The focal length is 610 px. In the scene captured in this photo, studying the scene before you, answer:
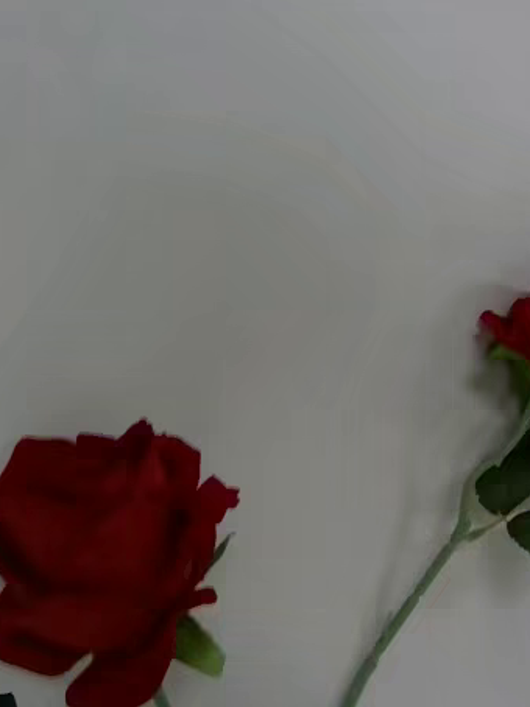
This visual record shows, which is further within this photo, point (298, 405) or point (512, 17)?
point (512, 17)

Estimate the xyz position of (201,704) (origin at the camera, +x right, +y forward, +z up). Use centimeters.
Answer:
(-2.7, 24.4, -14.7)

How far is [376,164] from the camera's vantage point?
0.968 ft

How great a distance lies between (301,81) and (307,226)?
0.209 feet

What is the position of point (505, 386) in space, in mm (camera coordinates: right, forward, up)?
(131, 325, -18)

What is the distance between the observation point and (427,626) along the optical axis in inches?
11.65

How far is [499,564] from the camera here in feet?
1.05

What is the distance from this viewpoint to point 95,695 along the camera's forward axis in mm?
172

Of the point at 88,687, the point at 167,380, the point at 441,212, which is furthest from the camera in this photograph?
the point at 441,212

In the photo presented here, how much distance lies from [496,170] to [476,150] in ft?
0.05

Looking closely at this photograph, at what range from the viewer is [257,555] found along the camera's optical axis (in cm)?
25.9

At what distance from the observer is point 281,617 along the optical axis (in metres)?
0.26

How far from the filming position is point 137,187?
0.25 meters

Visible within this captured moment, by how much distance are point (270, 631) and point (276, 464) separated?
0.07 metres

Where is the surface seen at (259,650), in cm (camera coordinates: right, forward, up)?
(-0.3, 25.6, -13.0)

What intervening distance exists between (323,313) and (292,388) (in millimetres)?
37

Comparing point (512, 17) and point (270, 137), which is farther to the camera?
point (512, 17)

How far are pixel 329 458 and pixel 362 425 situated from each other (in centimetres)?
2.3

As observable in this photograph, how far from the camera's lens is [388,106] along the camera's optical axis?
0.984 ft

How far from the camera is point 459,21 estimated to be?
322 mm

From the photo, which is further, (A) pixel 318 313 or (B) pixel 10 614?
(A) pixel 318 313

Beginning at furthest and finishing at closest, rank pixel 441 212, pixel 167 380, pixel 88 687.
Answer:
pixel 441 212 → pixel 167 380 → pixel 88 687

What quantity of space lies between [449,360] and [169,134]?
170 mm
